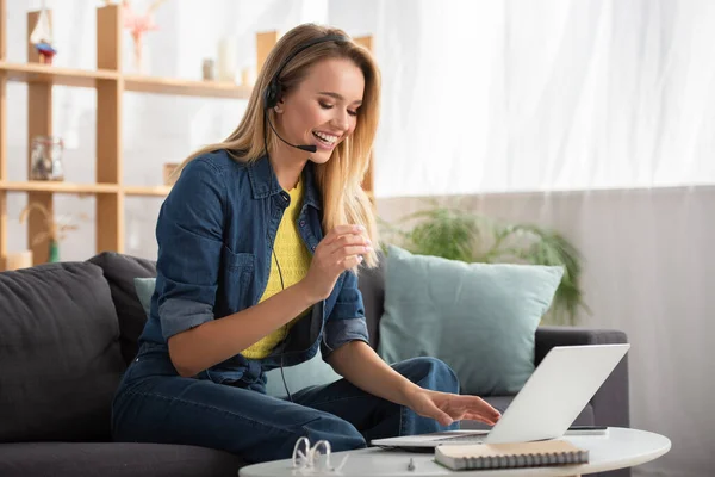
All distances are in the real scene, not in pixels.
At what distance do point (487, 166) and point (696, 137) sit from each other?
91 centimetres

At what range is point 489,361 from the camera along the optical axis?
9.39 feet

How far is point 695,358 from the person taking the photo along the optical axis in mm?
3406

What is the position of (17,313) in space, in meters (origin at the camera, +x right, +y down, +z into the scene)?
(-0.74, 0.16, 2.33)

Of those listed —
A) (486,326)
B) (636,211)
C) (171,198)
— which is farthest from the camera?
(636,211)

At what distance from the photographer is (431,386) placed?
2.05m

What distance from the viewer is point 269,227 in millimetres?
2131

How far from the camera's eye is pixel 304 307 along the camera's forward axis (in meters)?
1.88

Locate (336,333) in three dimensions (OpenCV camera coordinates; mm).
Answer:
(-43, 197, 2221)

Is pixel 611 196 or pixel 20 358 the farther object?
pixel 611 196

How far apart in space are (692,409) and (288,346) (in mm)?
1739

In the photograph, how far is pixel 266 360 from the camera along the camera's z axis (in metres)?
2.15

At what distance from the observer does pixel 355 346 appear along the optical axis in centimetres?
219

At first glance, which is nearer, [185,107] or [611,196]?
[611,196]

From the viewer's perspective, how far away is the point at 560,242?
3.80m

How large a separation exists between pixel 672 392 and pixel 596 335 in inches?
31.2

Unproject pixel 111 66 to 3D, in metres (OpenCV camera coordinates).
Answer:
(-0.96, -0.67, 4.19)

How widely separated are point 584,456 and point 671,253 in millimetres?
2115

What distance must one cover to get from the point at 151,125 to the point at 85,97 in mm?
337

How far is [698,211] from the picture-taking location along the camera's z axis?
11.2 ft

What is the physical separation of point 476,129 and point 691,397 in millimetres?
1355

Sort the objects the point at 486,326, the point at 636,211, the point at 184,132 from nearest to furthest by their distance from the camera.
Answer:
the point at 486,326
the point at 636,211
the point at 184,132

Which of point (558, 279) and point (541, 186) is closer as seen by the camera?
point (558, 279)
